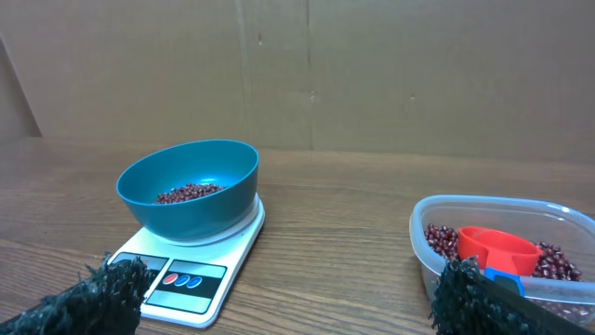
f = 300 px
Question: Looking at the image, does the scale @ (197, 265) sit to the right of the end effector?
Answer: no

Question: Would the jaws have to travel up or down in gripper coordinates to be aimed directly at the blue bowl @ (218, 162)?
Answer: down

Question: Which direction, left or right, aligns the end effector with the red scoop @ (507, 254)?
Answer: right

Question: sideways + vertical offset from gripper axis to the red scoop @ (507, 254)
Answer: right 17.2 cm, then down 9.5 cm

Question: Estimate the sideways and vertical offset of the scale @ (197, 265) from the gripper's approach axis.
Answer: left 10.8 cm, then down 16.4 cm

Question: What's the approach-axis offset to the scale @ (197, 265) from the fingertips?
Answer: 18.2 cm

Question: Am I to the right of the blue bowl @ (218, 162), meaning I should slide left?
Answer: yes

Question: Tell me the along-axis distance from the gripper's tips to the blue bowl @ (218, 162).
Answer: 33.5 cm

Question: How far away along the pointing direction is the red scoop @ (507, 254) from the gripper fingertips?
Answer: 12.1 cm

